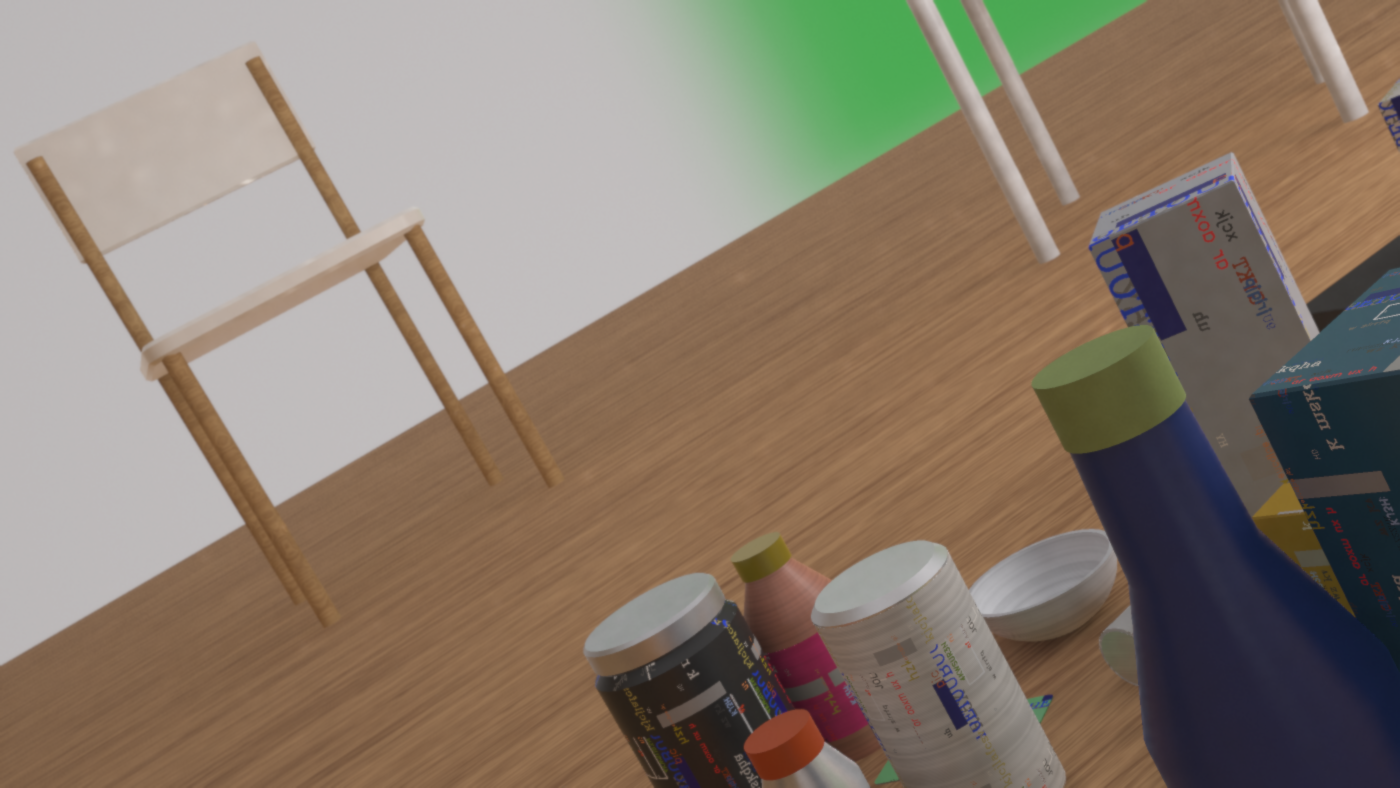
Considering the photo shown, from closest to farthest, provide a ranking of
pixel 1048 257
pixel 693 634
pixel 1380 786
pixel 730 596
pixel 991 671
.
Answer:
pixel 1380 786, pixel 991 671, pixel 693 634, pixel 730 596, pixel 1048 257

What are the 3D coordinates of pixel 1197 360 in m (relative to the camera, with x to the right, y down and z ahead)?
(0.223, -0.015, 0.643)

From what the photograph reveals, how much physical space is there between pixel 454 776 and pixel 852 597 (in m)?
0.574

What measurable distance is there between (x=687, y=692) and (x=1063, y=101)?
10.963 ft

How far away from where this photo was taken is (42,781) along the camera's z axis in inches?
79.90

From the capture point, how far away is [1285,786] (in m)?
0.317

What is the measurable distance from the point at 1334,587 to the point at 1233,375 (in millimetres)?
117

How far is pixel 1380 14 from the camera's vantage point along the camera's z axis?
2.297 metres

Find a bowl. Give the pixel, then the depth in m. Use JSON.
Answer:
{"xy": [1045, 580], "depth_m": 0.819}

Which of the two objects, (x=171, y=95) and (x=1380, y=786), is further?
(x=171, y=95)

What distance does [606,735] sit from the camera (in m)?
0.995

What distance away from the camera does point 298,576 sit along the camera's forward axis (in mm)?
2000

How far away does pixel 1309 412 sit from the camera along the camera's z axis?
331mm

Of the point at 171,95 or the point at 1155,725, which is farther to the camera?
the point at 171,95

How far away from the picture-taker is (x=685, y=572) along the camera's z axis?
129.2 centimetres

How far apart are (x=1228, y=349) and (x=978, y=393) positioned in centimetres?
71.5

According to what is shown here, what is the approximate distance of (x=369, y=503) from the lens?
10.806 feet

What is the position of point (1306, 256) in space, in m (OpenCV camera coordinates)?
(0.512, -0.116, 1.213)
